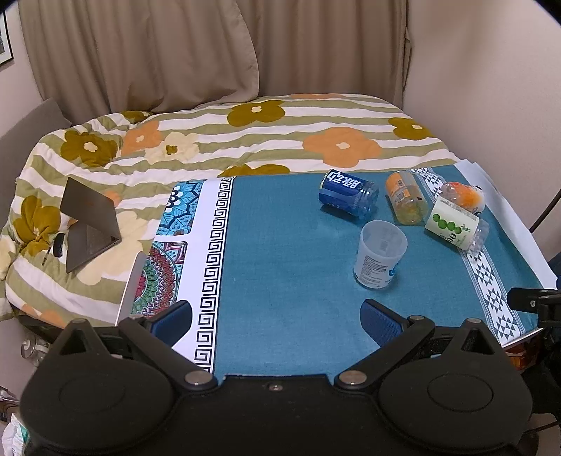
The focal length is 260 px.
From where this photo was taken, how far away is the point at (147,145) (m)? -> about 1.041 m
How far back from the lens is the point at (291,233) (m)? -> about 0.416 m
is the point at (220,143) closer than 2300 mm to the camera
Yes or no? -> yes
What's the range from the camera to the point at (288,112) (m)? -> about 1.063 m
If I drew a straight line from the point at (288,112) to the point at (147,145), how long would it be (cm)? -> about 65.9 cm
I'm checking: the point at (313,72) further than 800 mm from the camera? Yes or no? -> yes
